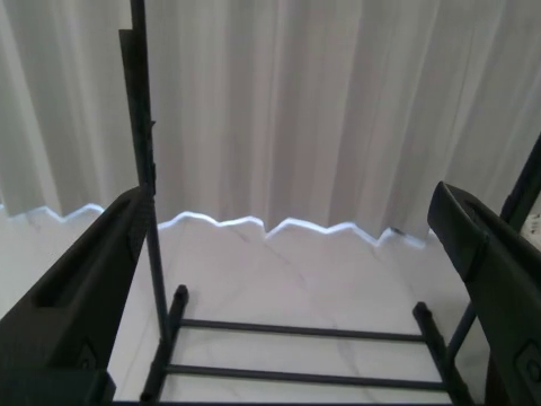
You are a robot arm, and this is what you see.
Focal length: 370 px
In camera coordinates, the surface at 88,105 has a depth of 121.4 centimetres.
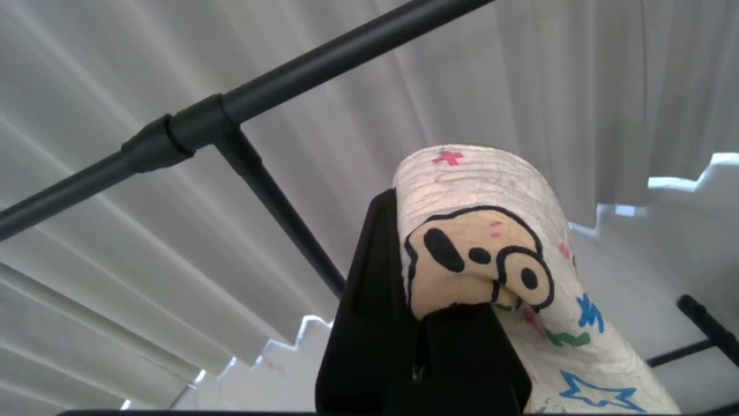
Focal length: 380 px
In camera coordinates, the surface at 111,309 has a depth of 116.1 centimetres.
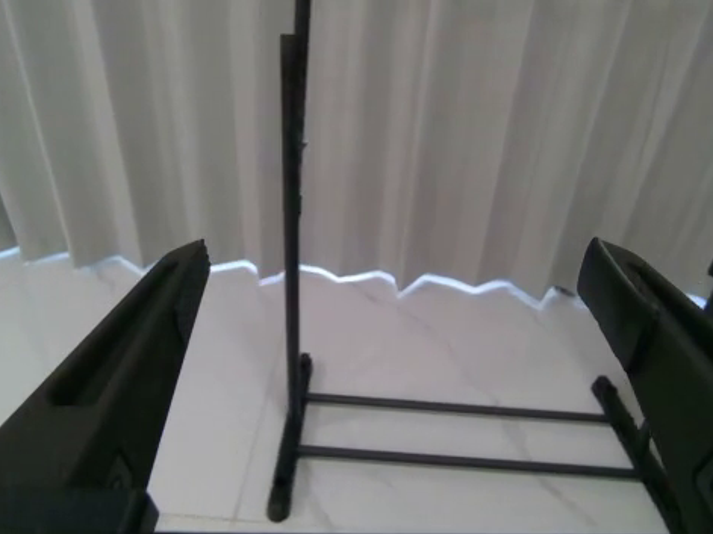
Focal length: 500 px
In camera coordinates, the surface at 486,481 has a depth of 94.4 centimetres.
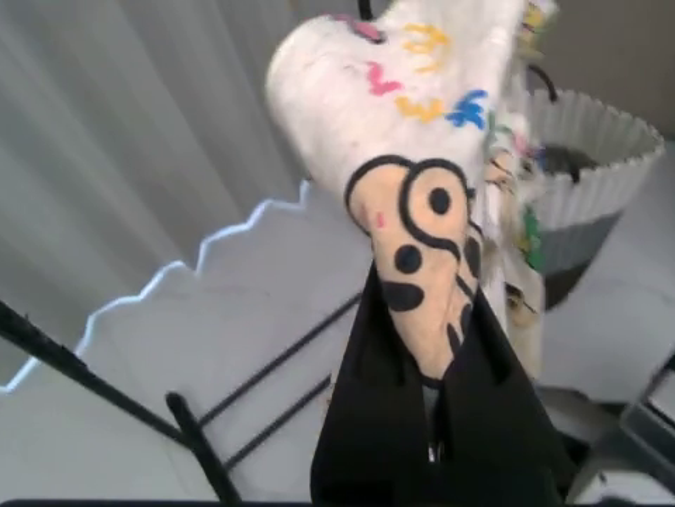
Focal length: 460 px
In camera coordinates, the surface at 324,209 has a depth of 158.8 centimetres.
